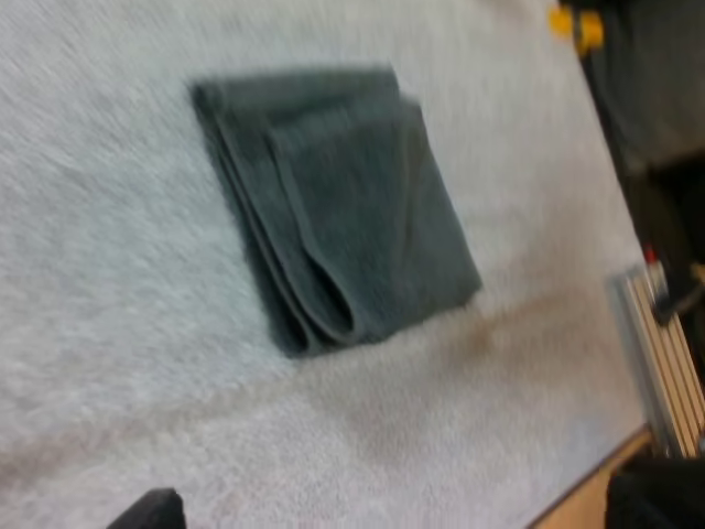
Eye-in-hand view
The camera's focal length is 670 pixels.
Which is the closer of the two, the similar rail at (x=661, y=353) or the folded towel at (x=343, y=220)? Answer in JSON.
Answer: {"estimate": "folded towel"}
Seen from the camera, which is farther off, the surface at (x=50, y=204) or the surface at (x=240, y=263)? Answer in JSON.
Answer: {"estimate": "surface at (x=240, y=263)"}
what depth is the surface at (x=550, y=185) at
[metres] Answer in JSON.
Answer: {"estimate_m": 0.496}
distance camera the surface at (x=665, y=30)
[metres] Answer in JSON.
Answer: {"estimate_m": 1.091}
Between the folded towel at (x=343, y=220) and the similar rail at (x=661, y=353), what's the distance? [metres] Answer in JSON.
Answer: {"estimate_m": 0.320}
Give the depth of the surface at (x=249, y=511) relative to the camera. [metres] Answer in JSON.
Answer: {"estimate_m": 0.273}
